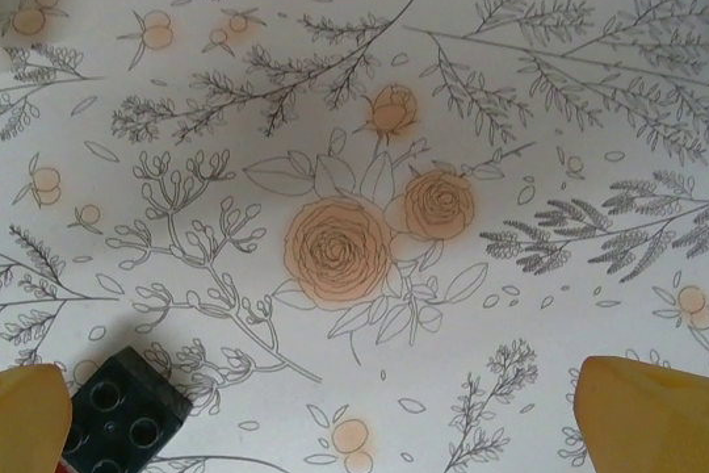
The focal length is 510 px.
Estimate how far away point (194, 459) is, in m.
0.175
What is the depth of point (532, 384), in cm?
18.6
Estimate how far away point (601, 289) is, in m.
0.192
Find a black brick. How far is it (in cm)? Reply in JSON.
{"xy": [124, 418], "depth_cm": 15.5}
